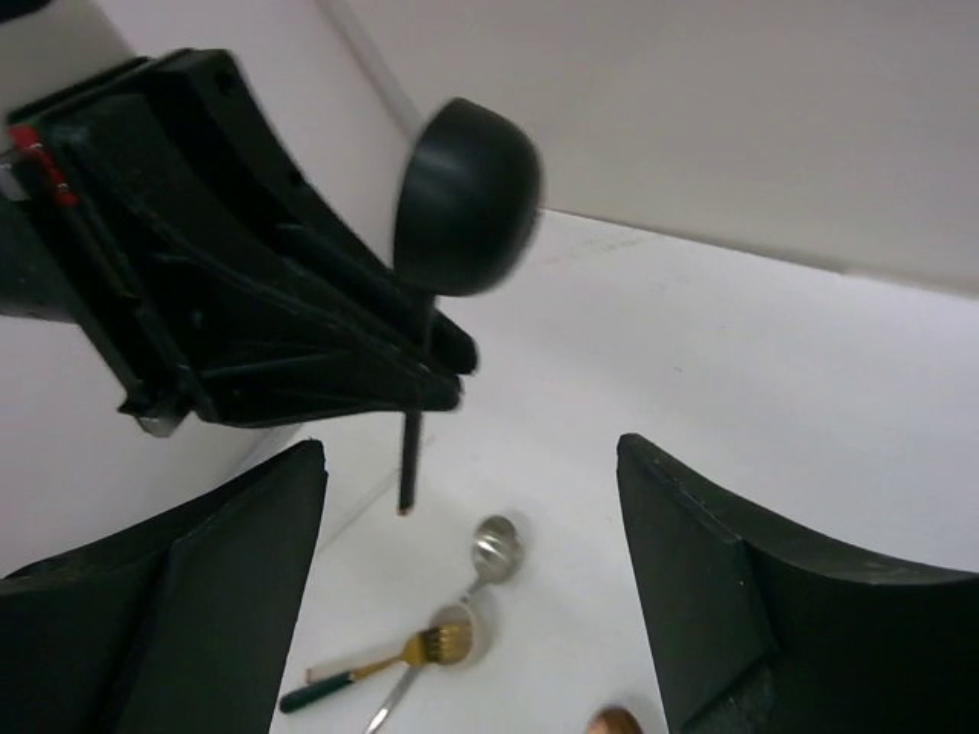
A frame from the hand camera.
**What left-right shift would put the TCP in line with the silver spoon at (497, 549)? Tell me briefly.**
Probably 0.01 meters to the right.

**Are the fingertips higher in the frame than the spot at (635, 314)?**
No.

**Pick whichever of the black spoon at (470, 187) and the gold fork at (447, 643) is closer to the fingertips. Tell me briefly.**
That's the black spoon.

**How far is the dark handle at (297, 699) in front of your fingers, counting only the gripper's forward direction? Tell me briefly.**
About 0.03 meters, forward only.

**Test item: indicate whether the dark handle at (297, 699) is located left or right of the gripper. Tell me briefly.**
From what I can see, left.

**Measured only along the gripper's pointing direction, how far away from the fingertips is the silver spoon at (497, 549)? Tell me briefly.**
0.11 meters from the fingertips.

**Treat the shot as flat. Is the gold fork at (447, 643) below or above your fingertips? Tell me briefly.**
In the shot, the gold fork at (447, 643) is below the fingertips.

